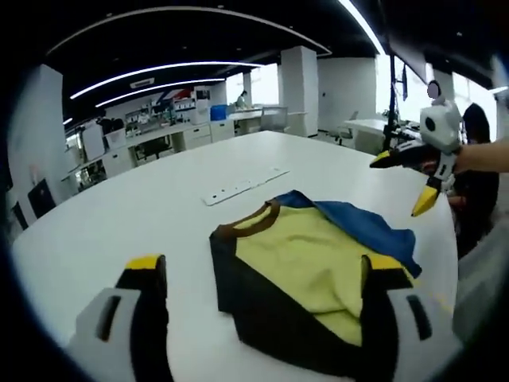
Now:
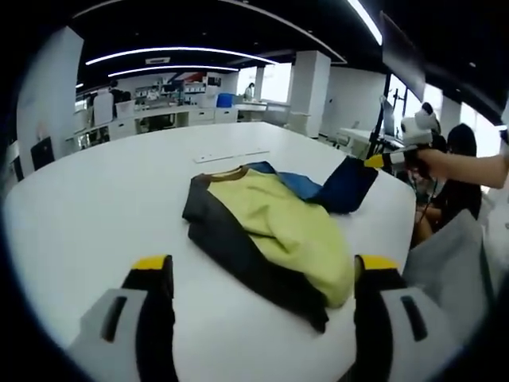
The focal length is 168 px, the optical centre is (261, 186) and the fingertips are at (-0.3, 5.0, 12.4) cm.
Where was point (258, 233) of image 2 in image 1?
[325, 311]
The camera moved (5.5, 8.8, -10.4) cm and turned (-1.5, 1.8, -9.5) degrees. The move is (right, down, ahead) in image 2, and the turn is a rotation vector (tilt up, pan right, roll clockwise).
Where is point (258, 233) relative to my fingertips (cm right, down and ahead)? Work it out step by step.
Same point in image 1: (325, 311)
Lens distortion: too large to triangulate
Depth by eye ≈ 26.3 cm
Right of the camera ≈ -0.6 cm
Down from the camera ≈ 7.5 cm
Offset = (right, down, depth) − fingertips = (-0.6, 7.5, 26.3) − (-0.3, 5.0, 12.4) = (-0.3, 2.5, 13.9) cm
Between the fingers? no
